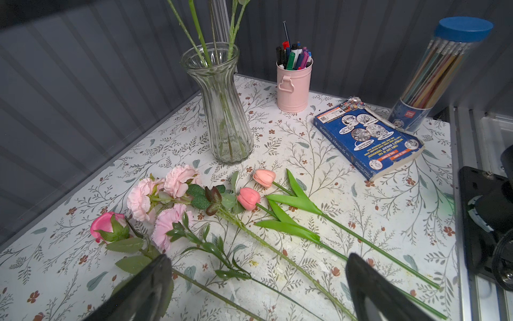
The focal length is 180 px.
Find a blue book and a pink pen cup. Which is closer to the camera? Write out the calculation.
Blue book: at (376, 146), depth ~ 38.1 cm
Pink pen cup: at (292, 81), depth ~ 45.1 cm
Compare the depths: 38.1 < 45.1
Closer: blue book
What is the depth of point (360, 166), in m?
0.372
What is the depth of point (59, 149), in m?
0.402
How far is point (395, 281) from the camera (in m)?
0.261
